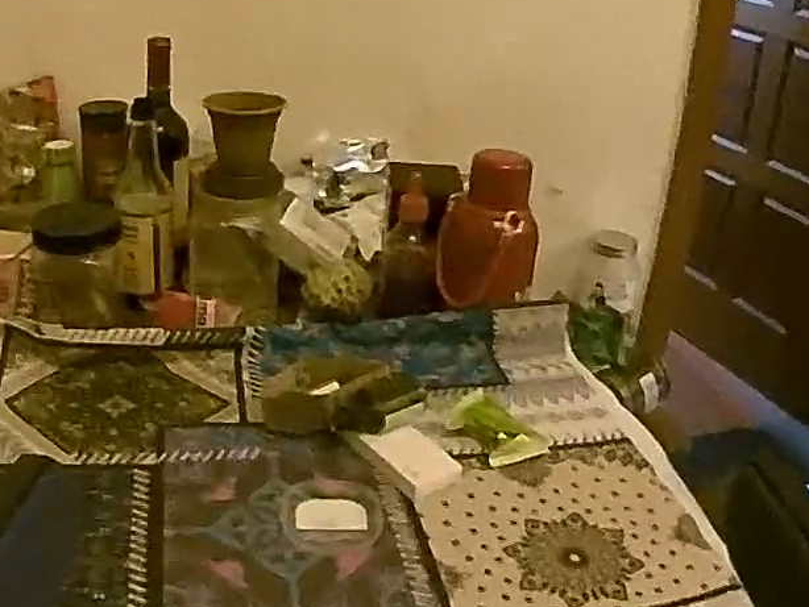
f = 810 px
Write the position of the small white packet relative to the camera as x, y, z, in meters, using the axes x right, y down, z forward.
-0.053, 0.206, 0.583

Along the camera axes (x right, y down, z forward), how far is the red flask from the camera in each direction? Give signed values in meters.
0.086, -0.008, 0.794

